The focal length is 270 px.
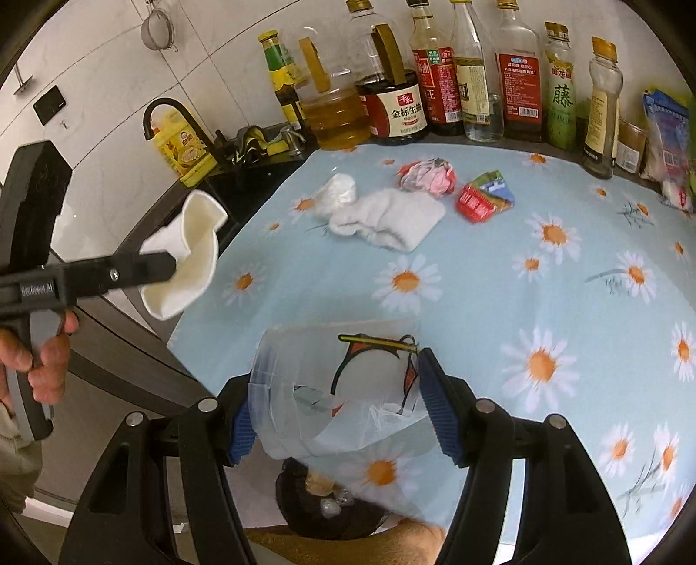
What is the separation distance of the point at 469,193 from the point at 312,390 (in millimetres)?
241

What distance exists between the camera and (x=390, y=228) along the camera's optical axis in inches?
8.94

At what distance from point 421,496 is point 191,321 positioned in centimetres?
30.6

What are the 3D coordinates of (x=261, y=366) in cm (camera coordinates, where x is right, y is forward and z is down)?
(-3.3, 9.9, 3.1)

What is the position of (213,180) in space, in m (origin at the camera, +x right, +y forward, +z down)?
(-0.367, 0.640, -0.303)

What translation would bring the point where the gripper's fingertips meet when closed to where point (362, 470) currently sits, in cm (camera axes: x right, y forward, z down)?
(1.1, 2.0, 8.6)

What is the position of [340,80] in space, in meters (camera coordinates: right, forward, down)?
(-0.007, 0.336, -0.337)

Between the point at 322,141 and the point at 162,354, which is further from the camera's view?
the point at 162,354

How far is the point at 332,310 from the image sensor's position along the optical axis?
235 millimetres

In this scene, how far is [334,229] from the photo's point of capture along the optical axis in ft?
0.820

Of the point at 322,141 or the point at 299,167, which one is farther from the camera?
the point at 299,167

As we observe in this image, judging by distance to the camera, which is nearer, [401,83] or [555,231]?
[555,231]

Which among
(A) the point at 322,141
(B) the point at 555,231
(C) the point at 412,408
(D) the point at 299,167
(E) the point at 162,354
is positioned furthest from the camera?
(E) the point at 162,354

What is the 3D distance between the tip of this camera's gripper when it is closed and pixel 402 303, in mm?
101

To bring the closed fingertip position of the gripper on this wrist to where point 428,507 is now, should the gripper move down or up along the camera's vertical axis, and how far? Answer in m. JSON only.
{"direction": "down", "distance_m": 0.102}

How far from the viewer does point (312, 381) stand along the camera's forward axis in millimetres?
90

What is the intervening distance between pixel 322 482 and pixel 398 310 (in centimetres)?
48.6

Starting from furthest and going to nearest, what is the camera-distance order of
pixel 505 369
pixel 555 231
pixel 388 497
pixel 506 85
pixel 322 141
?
pixel 322 141, pixel 506 85, pixel 555 231, pixel 505 369, pixel 388 497

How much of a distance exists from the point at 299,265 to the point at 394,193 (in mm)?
124

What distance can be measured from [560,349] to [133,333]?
953 millimetres

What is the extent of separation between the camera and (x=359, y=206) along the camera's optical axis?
0.791 feet

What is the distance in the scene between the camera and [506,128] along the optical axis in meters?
0.298

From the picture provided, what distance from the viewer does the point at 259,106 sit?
1.743 ft

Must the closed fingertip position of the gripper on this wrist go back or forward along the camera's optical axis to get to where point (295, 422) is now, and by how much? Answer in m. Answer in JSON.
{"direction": "back", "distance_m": 0.048}

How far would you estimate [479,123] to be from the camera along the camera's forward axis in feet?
0.959

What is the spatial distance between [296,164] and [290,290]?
1.051 feet

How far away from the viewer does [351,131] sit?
15.92 inches
